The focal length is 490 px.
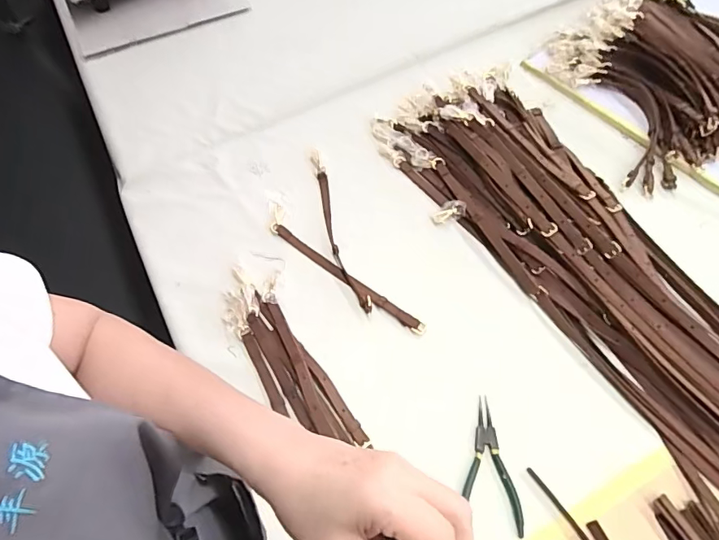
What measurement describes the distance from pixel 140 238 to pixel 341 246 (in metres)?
0.333

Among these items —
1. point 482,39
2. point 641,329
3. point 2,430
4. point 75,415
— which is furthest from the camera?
point 482,39

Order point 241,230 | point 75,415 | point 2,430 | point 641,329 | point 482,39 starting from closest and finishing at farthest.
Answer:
1. point 2,430
2. point 75,415
3. point 641,329
4. point 241,230
5. point 482,39

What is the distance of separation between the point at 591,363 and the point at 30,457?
687 mm

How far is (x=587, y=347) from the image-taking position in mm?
717

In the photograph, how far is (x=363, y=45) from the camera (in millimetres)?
1425

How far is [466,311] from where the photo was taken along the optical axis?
743mm

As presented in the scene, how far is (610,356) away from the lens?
0.706 metres

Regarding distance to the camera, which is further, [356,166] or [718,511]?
[356,166]

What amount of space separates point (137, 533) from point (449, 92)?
0.816 metres

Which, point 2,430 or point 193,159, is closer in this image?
point 2,430

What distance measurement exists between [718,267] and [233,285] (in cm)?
76.2

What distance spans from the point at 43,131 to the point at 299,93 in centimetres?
161.8

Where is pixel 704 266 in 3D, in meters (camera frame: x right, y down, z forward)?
(0.550, -0.006, 0.782)

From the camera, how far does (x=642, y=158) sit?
0.856 m

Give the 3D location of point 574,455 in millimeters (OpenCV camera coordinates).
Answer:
(285, 245, 650)

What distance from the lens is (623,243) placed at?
0.736 metres

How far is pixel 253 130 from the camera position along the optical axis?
0.879 metres

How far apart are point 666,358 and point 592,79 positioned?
52.8cm

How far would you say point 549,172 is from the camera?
30.48 inches

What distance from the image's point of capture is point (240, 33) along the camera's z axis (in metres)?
0.987

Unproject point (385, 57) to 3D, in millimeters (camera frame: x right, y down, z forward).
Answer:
(78, -629, 1452)

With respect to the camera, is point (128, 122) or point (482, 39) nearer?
point (128, 122)
